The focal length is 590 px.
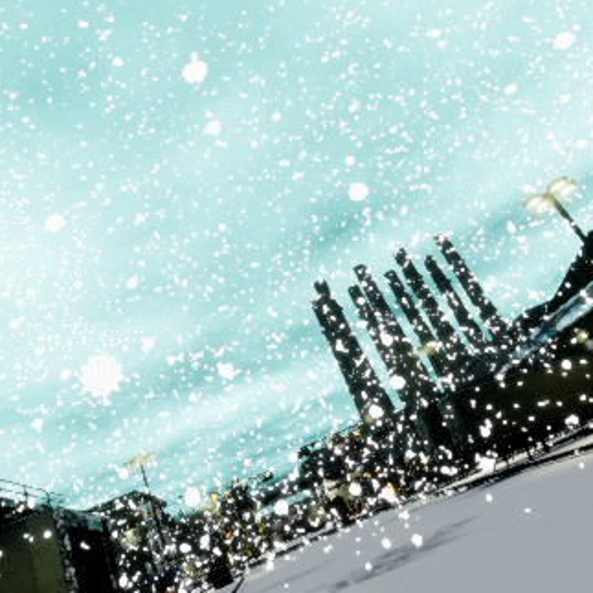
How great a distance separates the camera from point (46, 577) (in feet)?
66.3

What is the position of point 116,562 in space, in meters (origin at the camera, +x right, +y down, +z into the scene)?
(-8.42, 11.82, 27.84)

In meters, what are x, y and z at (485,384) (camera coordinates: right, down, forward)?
(9.57, 4.23, 33.56)

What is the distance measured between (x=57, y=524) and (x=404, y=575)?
528 inches

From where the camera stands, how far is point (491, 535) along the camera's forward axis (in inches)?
543

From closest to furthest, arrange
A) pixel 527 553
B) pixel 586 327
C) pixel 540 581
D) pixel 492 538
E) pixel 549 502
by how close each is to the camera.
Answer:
1. pixel 540 581
2. pixel 527 553
3. pixel 492 538
4. pixel 549 502
5. pixel 586 327

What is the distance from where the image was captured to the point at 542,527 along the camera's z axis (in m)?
11.9

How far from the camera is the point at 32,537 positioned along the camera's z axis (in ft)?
65.3

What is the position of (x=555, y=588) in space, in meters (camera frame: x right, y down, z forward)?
(2.66, 3.00, 7.23)

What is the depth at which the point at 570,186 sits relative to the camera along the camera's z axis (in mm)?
28507

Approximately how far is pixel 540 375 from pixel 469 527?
18.9 metres

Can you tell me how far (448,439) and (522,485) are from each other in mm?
13951

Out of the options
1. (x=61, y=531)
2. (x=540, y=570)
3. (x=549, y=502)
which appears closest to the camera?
(x=540, y=570)

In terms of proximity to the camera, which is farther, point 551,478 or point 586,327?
point 586,327

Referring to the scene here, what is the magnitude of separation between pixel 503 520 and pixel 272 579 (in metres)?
19.8

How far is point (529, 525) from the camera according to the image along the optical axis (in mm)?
12777

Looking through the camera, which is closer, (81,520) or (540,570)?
(540,570)

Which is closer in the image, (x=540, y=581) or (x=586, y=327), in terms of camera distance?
(x=540, y=581)

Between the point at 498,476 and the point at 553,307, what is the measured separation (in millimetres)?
18542

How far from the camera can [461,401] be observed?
33.2m

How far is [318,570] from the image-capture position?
24.9 m

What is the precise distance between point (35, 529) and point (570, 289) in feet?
129

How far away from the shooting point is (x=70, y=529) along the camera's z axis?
23382 mm
